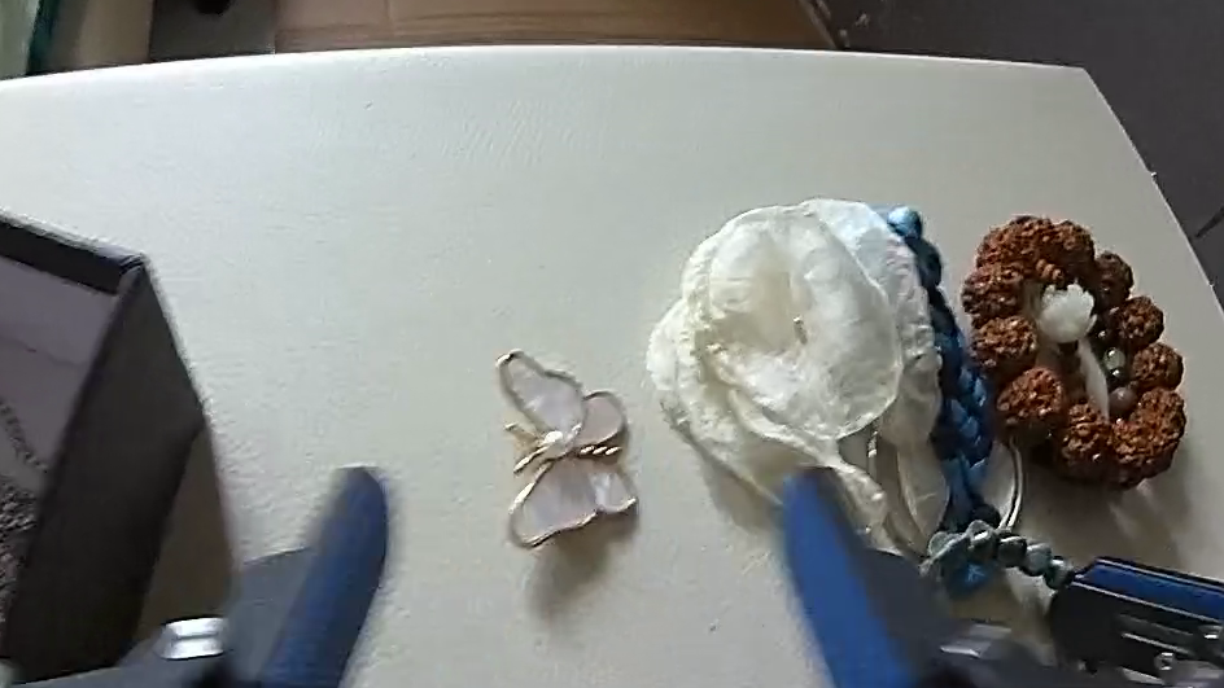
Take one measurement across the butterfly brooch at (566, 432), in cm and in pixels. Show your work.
Real size ≈ 3.6 cm
Endpoints: (561, 371), (575, 531)
Apparent size = sqrt((575 - 561)^2 + (531 - 371)^2) = 161 px
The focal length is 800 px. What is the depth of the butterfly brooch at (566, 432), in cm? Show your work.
Depth = focal length * real size / apparent size = 800 * 3.6 / 161 = 17.9 cm
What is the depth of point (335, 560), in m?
0.08
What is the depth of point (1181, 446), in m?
0.21
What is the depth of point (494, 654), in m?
0.14
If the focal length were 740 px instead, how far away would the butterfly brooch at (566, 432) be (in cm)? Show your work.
Depth = focal length * real size / apparent size = 740 * 3.6 / 161 = 16.5 cm
